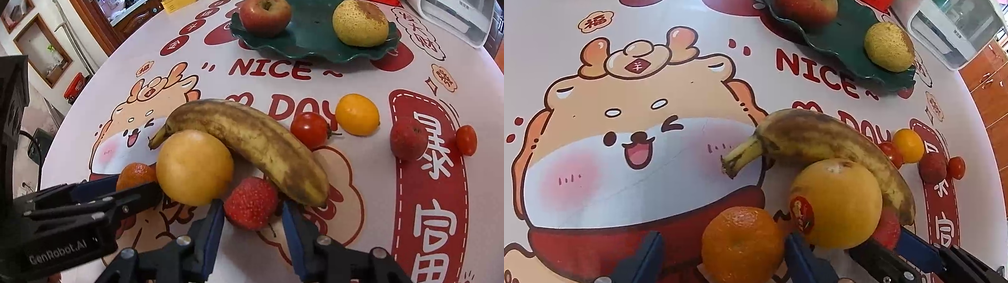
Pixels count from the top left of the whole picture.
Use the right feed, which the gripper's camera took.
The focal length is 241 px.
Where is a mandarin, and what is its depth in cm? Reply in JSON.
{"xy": [742, 245], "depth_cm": 10.2}
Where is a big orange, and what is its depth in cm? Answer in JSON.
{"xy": [836, 203], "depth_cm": 10.8}
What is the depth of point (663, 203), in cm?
13.3
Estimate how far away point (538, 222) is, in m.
0.112
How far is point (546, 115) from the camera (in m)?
0.135
